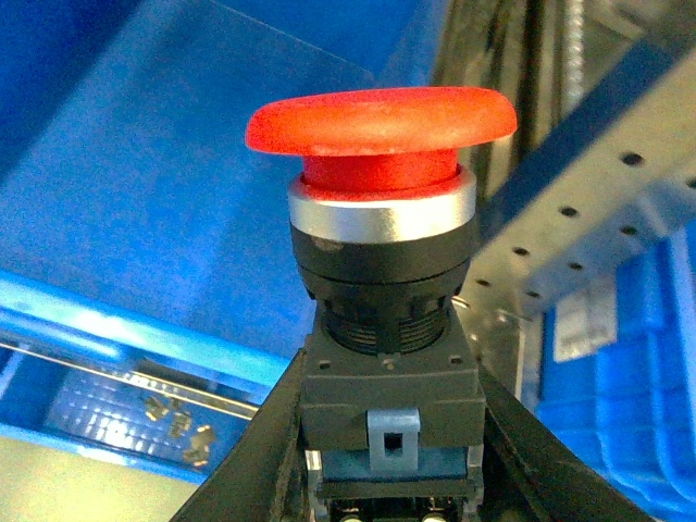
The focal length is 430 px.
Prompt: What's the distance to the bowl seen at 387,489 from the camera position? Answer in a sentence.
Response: I don't see a bowl.

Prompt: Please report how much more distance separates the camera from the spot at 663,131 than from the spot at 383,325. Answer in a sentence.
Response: My estimate is 139mm.

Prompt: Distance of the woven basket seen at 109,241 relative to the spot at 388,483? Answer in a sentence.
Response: There isn't a woven basket in this view.

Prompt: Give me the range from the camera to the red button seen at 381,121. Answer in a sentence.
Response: It's roughly 60mm from the lens.

